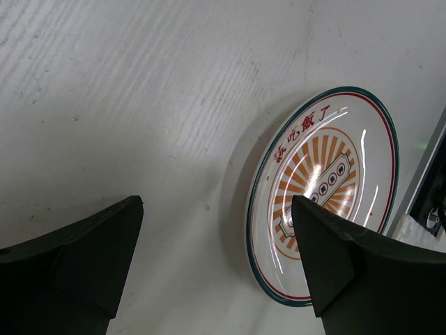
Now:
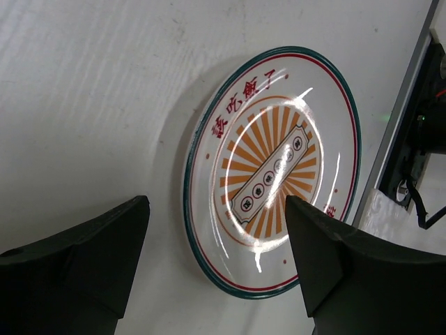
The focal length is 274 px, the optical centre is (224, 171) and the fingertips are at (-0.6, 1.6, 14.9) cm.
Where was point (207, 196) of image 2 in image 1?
[264, 212]
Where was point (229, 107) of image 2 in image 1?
[289, 136]
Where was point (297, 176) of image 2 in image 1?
[337, 199]
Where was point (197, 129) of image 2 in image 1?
[264, 155]
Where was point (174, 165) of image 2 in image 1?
[239, 183]
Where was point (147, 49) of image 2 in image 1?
[228, 86]
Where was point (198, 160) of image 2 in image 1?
[260, 181]
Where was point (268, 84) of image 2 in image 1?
[323, 118]
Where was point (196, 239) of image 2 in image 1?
[252, 249]
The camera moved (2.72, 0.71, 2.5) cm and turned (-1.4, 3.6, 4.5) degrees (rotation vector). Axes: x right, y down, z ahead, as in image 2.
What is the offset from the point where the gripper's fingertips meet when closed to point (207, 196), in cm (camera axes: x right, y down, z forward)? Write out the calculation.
Same point in image 1: (264, 212)
Lens distortion: small
Corrected for the turn = (264, 212) rotated by (1.4, -3.6, -4.5) degrees = (249, 202)
Parallax in x = 249 − 207 = 42 px
Pixels from centre = 249 − 224 = 25 px
Depth = (focal length × move right − pixels from centre × move ahead) / parallax = (274 × 2.72 − 25 × 2.5) / 42 = (745.28 − 62.5) / 42 = 682.78 / 42 = 16.3 cm
Right of the camera = (x − centre x) × depth / focal length = (207 − 224) × 16.3 / 274 = -1.0 cm
Down from the camera = (y − centre y) × depth / focal length = (196 − 171) × 16.3 / 274 = 1.5 cm
From the fingertips = (right, down, depth) − fingertips = (-1.0, 1.5, 16.3) − (-0.6, 1.6, 14.9) = (-0.4, -0.1, 1.4) cm
Between the fingers? maybe
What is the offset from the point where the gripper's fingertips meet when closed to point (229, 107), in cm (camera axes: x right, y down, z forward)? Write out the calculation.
Same point in image 1: (289, 136)
Lens distortion: small
Corrected for the turn = (289, 136) rotated by (1.4, -3.6, -4.5) degrees = (268, 125)
Parallax in x = 268 − 229 = 39 px
Pixels from centre = 268 − 224 = 44 px
Depth = (focal length × move right − pixels from centre × move ahead) / parallax = (274 × 2.72 − 44 × 2.5) / 39 = (745.28 − 110) / 39 = 635.28 / 39 = 16.3 cm
Right of the camera = (x − centre x) × depth / focal length = (229 − 224) × 16.3 / 274 = 0.3 cm
Down from the camera = (y − centre y) × depth / focal length = (107 − 171) × 16.3 / 274 = -3.8 cm
From the fingertips = (right, down, depth) − fingertips = (0.3, -3.8, 16.3) − (-0.6, 1.6, 14.9) = (0.9, -5.4, 1.4) cm
Between the fingers? no
